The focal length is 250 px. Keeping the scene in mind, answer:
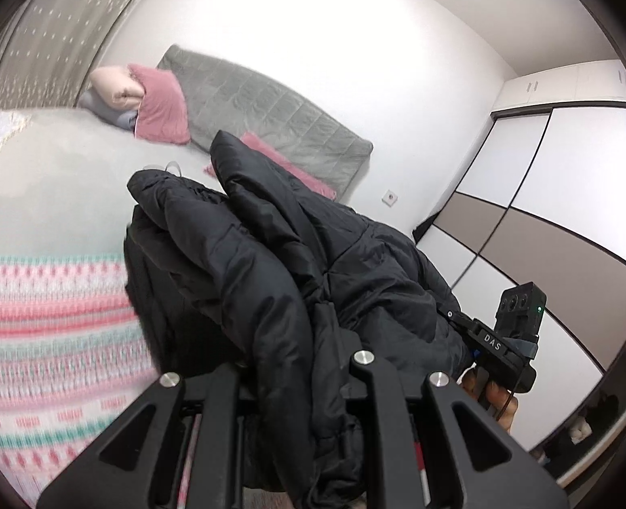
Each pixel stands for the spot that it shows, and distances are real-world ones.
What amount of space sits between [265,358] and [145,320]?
368 mm

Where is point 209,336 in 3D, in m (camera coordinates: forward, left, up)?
(0.296, 0.136, -0.109)

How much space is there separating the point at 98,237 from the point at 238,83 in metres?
1.435

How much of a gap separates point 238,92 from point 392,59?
3.547 ft

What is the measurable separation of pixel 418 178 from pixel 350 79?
82.8 centimetres

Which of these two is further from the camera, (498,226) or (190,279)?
(498,226)

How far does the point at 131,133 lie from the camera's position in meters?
1.008

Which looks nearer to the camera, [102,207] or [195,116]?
[102,207]

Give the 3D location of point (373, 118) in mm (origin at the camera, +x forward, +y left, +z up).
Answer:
(1440, -408, 896)

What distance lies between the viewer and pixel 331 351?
0.084 meters

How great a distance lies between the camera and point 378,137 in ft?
4.885

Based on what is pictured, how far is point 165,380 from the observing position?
61mm

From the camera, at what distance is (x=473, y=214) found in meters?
1.232

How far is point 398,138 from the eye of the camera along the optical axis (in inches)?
58.44

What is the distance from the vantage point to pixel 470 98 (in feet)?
4.321

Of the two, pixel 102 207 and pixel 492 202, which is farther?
pixel 492 202

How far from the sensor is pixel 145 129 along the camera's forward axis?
103.9cm
